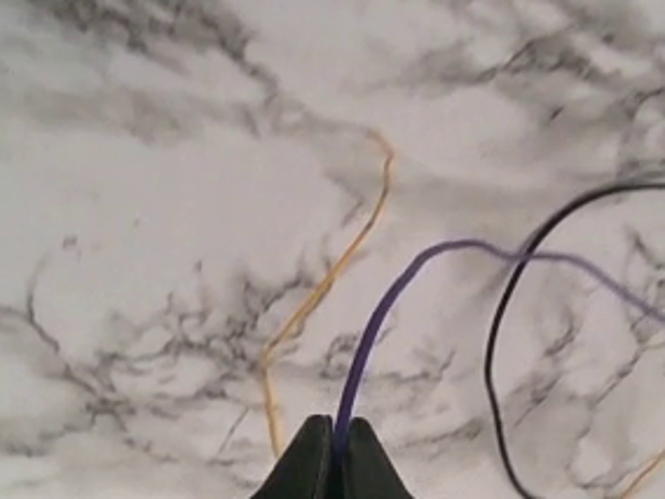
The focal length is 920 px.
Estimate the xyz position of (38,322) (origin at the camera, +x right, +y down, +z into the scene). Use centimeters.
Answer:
(-8.5, 2.1, 26.6)

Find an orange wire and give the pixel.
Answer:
(331, 277)

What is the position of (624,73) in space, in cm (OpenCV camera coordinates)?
(10.9, -6.5, 34.6)

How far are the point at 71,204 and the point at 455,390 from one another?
14.7cm

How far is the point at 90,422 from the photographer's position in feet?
0.898

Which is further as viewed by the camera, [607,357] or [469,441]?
[607,357]

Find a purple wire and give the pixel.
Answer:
[474, 244]

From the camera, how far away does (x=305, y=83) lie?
0.295 m

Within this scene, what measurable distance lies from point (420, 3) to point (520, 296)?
0.109 m

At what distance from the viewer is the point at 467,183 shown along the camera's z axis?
321mm

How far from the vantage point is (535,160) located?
332 mm

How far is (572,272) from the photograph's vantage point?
13.49 inches

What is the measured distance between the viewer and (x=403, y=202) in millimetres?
312

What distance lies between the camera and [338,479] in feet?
0.372

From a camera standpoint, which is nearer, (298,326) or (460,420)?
(298,326)

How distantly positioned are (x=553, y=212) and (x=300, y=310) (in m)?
0.105

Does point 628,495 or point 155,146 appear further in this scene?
point 628,495

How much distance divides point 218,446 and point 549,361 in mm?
130

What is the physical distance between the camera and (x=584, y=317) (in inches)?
13.65
